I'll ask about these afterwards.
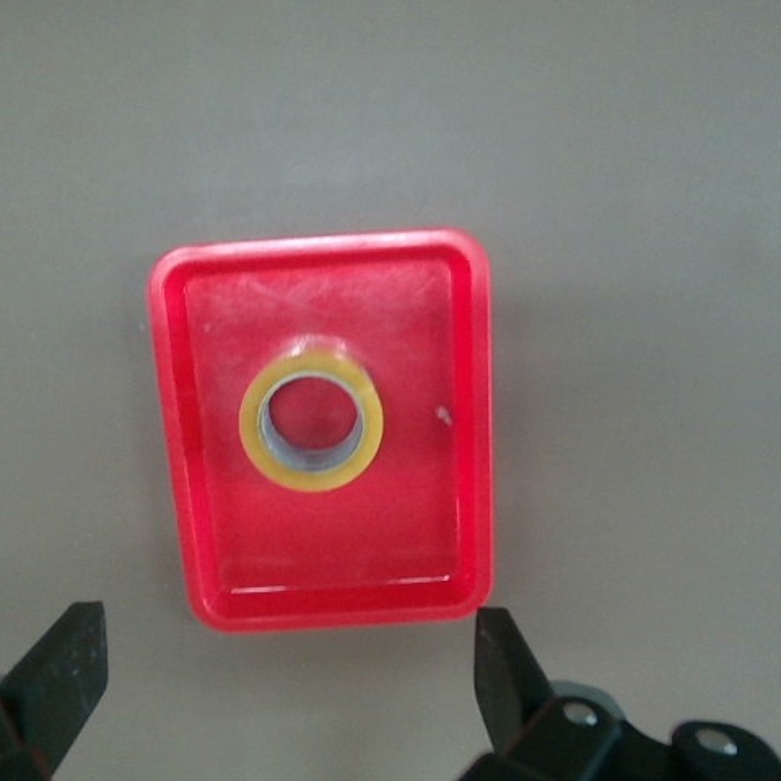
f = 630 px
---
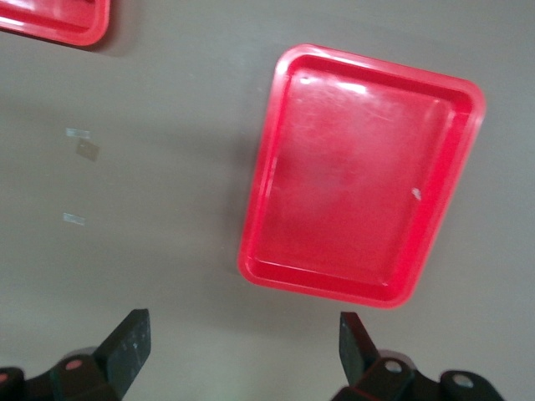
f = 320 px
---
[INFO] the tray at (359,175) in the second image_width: 26.6 cm.
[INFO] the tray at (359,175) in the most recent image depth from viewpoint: 45.6 cm.
